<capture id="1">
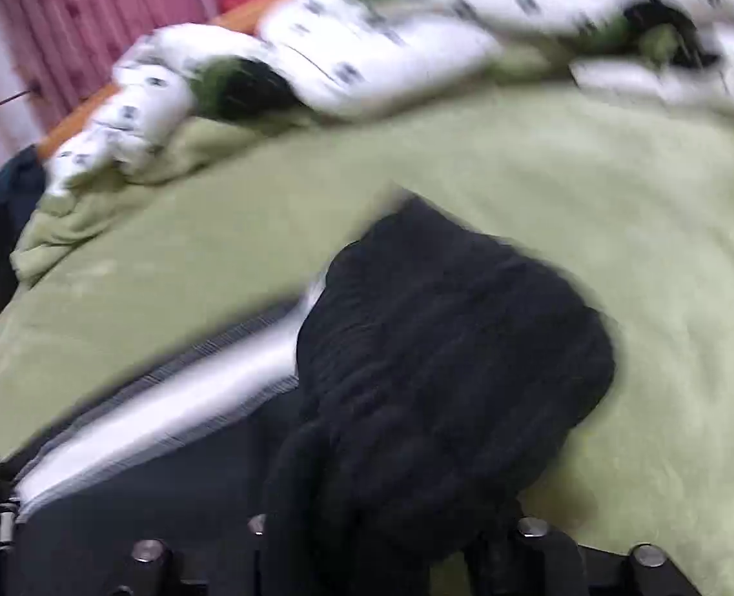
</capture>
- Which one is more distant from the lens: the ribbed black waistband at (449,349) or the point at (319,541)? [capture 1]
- the ribbed black waistband at (449,349)
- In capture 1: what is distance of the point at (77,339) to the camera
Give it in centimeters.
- 36.5 centimeters
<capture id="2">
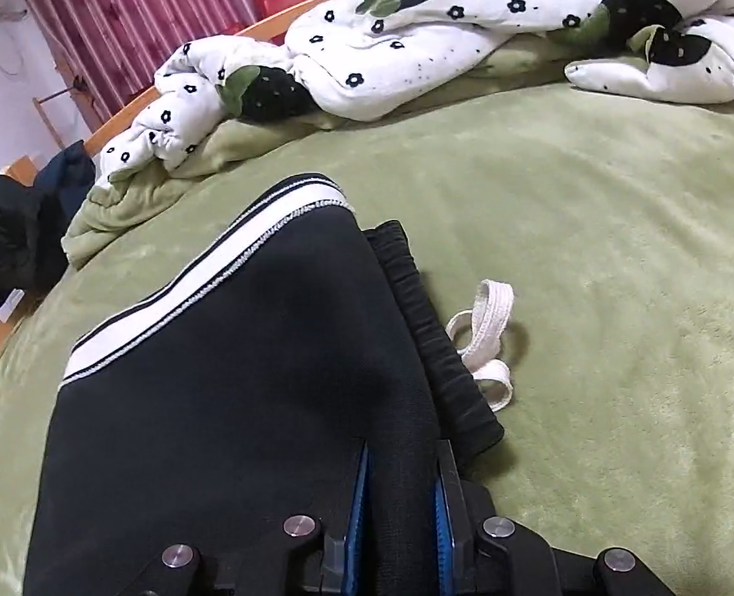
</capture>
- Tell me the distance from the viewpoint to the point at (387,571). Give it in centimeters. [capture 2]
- 7.9 centimeters
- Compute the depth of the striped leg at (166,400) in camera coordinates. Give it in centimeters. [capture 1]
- 21.1 centimeters
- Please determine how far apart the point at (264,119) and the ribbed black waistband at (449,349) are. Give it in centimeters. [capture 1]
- 57.8 centimeters
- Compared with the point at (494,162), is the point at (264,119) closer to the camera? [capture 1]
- nope
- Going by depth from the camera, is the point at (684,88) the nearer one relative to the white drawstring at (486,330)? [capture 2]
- nope
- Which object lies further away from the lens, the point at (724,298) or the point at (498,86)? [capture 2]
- the point at (498,86)
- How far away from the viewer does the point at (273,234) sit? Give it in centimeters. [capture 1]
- 34.6 centimeters
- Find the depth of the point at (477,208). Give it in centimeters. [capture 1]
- 28.4 centimeters
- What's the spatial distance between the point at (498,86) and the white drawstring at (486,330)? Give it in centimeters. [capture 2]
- 50.7 centimeters
